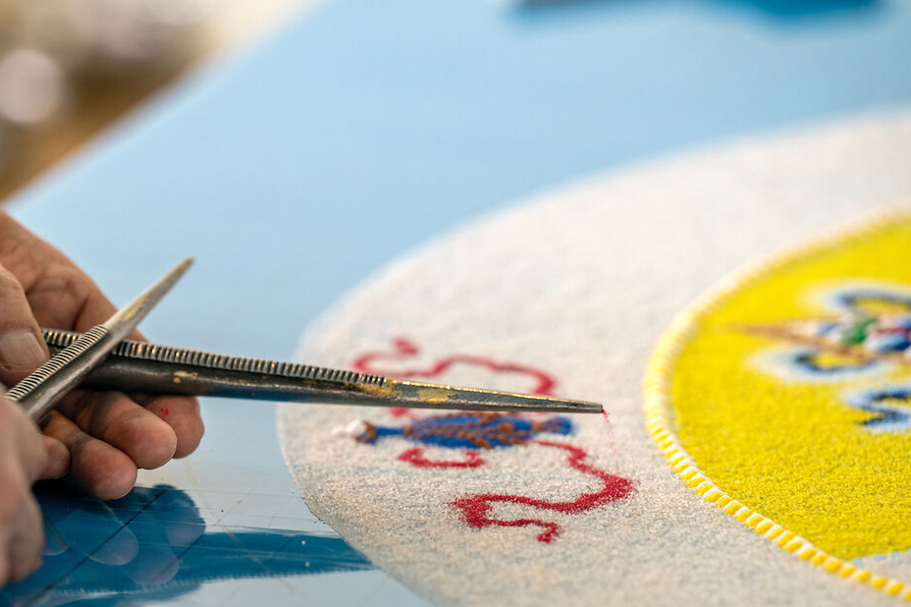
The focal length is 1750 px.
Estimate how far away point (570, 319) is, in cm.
67.2
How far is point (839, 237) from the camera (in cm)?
73.1
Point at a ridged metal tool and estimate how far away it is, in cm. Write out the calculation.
Pixel: (86, 350)
Edge pixels: (22, 405), (191, 262)
Span in pixels = √((191 − 22)² + (405 − 262)²) = 221 px
Actual span ≈ 6.5 cm
Distance from the camera = focal length × actual span ÷ span in pixels = 1750 × 6.5 ÷ 221 = 51.5 cm
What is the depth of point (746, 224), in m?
0.756
